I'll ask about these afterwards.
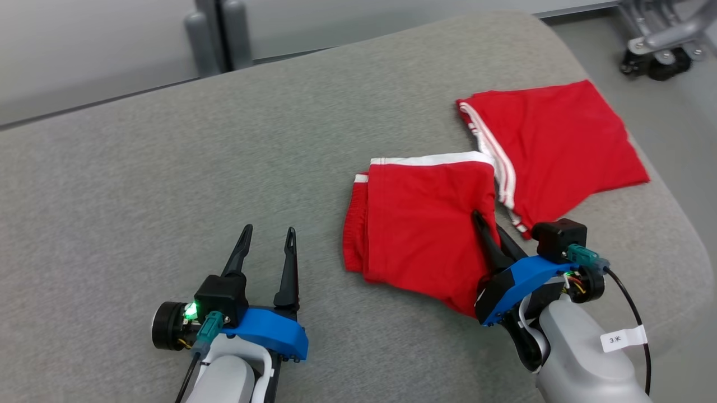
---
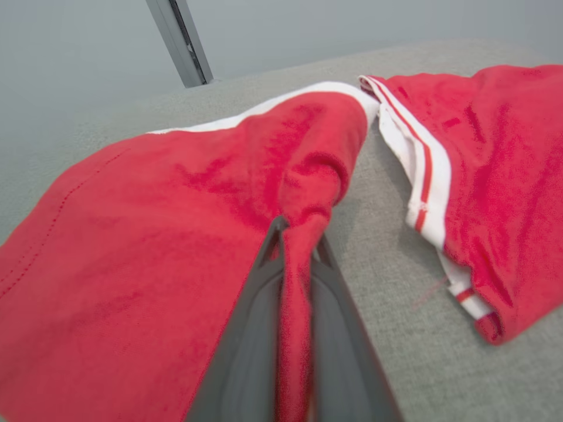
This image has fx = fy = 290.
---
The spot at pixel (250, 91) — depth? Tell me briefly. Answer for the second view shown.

The depth is 0.286 m.

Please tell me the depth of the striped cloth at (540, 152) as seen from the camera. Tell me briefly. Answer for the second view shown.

Looks like 0.136 m.

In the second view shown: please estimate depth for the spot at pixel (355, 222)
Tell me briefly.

It's about 0.156 m away.

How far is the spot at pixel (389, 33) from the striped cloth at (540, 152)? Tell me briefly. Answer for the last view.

About 0.548 m.

